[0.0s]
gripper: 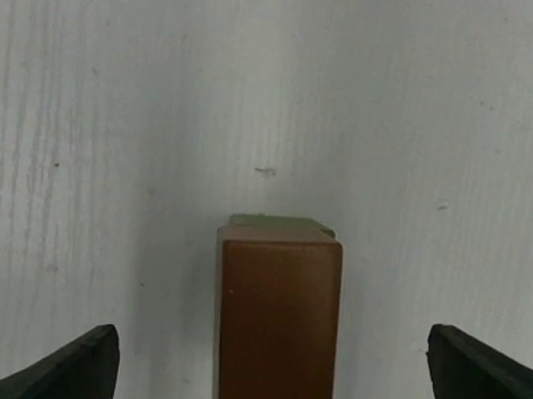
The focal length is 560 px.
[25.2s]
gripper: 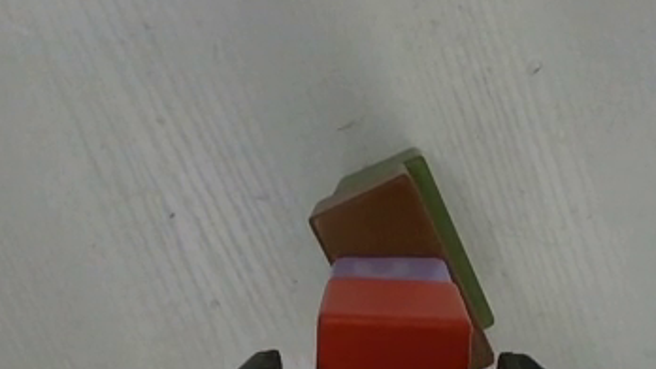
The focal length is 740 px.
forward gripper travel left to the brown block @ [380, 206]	56 mm
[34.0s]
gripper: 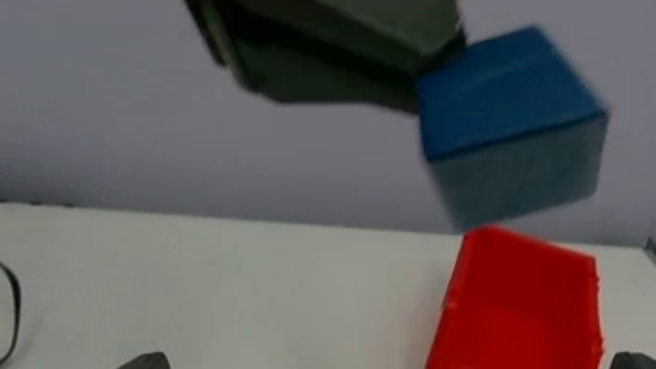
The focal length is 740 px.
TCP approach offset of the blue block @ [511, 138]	15 mm
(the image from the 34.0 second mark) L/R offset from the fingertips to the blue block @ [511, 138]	20 mm right
